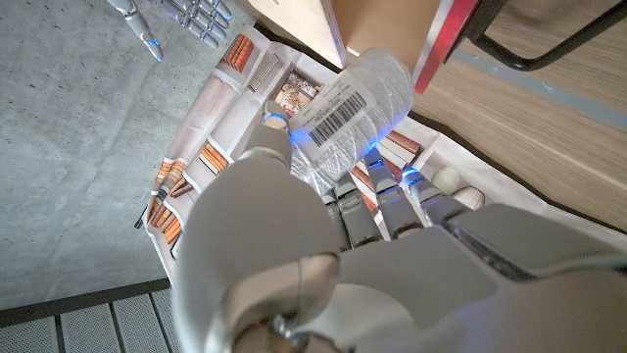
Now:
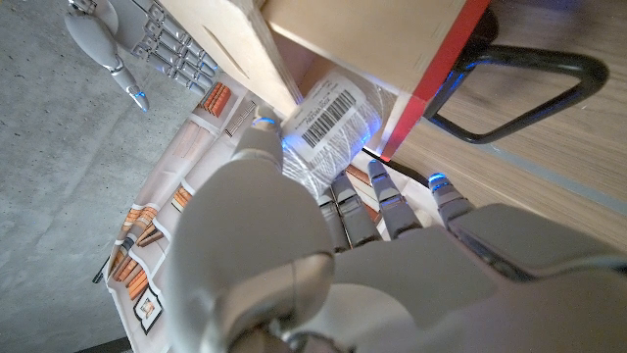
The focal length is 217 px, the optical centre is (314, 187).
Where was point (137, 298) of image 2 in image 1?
[173, 242]
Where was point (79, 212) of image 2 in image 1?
[119, 164]
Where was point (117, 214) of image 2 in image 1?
[151, 168]
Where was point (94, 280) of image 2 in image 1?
[136, 226]
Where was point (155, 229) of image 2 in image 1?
[185, 182]
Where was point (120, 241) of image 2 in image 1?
[156, 192]
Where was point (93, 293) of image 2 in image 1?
[135, 238]
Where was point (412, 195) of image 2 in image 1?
[441, 152]
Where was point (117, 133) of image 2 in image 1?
[146, 89]
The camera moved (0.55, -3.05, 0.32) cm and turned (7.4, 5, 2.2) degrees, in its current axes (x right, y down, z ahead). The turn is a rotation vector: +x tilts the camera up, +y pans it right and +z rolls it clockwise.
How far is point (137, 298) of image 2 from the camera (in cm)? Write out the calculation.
In image 1: (173, 242)
Lens distortion: small, but non-square pixels can throw off triangulation
Depth by eye: about 72.2 cm
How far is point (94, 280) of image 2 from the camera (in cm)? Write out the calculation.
In image 1: (136, 226)
Lens distortion: small, but non-square pixels can throw off triangulation
Depth by eye: about 83.7 cm
